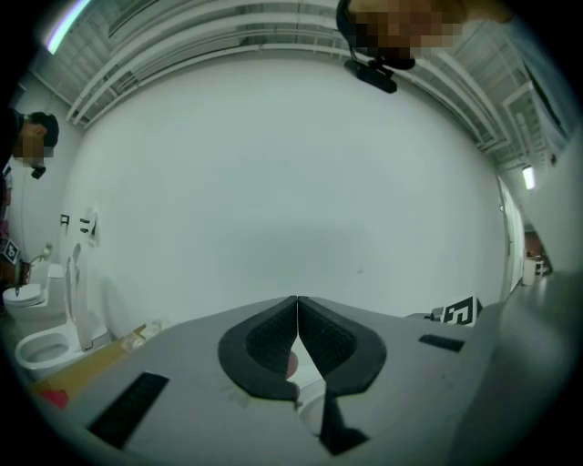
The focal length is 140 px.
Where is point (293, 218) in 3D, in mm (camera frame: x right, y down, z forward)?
(2, -46, 488)

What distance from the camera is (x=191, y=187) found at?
48.2cm

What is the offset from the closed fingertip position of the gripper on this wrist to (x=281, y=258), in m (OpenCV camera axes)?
(-0.051, 0.040, 0.364)

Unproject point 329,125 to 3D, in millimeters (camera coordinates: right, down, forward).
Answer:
(168, -501, 537)

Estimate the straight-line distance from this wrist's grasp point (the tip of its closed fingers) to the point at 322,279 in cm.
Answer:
39.7

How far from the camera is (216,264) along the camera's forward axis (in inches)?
18.19

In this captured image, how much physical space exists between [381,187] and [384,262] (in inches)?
12.45

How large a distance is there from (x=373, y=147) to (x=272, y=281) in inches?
29.11

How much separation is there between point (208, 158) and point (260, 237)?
41.8 cm

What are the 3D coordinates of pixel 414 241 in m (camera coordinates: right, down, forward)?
(0.557, 0.046, 0.507)

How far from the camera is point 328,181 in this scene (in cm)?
50.7

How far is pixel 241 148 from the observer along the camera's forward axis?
50.5 cm

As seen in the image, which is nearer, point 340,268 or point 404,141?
point 340,268

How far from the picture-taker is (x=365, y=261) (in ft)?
1.598

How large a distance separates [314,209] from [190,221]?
0.487 metres

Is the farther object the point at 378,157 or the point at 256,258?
the point at 378,157

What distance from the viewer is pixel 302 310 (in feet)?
0.321

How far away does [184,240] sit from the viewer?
1.520 ft

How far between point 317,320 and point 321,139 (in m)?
0.648

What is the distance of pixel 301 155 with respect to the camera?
20.18 inches

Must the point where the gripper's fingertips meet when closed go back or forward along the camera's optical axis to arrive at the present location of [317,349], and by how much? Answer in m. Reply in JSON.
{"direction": "back", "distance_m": 0.030}

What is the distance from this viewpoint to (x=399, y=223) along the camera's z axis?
1.670ft

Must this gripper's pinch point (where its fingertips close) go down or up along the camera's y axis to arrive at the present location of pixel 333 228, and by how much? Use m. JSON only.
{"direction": "up", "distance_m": 0.063}

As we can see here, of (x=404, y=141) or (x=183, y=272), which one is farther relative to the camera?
(x=404, y=141)

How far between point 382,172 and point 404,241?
0.323 metres
